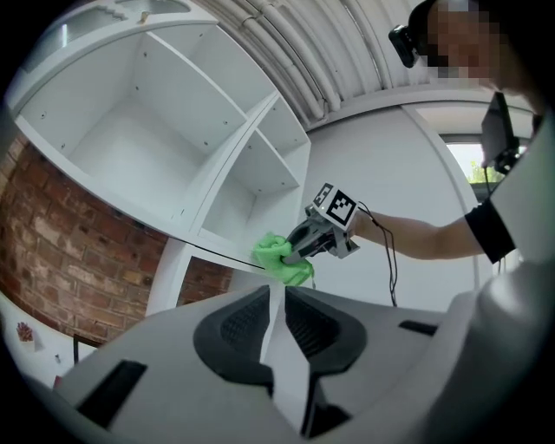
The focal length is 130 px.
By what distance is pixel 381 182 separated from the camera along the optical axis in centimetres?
66.3

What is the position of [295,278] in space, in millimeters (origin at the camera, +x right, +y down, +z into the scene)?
(38, 122, 263)

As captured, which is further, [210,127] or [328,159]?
[328,159]

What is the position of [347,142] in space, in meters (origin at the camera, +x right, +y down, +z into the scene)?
(0.608, -0.687, 0.958)

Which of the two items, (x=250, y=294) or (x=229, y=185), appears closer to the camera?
(x=250, y=294)

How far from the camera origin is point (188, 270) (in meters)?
0.43

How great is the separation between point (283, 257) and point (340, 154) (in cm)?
104.6

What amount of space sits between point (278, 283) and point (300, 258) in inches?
6.02

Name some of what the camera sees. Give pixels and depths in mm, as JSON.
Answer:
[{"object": "cloth", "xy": [280, 257], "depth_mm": 264}]

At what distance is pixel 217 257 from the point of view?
0.23 meters

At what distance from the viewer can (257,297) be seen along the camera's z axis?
0.09m

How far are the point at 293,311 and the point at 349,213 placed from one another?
0.20m

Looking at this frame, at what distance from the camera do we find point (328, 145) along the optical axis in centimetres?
107.0

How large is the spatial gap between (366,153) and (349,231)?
91.0 cm

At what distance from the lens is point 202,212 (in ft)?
0.68

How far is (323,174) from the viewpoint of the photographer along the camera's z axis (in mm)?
937

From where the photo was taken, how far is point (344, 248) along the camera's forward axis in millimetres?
262

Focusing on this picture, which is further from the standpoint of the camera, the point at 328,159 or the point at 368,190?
the point at 328,159
